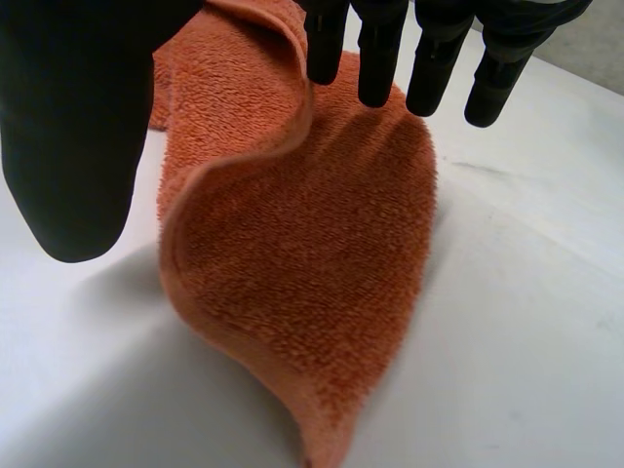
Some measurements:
Operator: Which has the lower depth value, the spot at 550,214 or the spot at 145,279? Answer in a sentence.
Robot: The spot at 145,279 is closer to the camera.
Operator: Which has the lower depth value, the spot at 491,307 or the spot at 185,341? Answer in a sentence.
Robot: The spot at 185,341 is closer to the camera.
Operator: Estimate depth: the spot at 520,315. Tell me briefly.
Robot: Estimated at 164 mm.
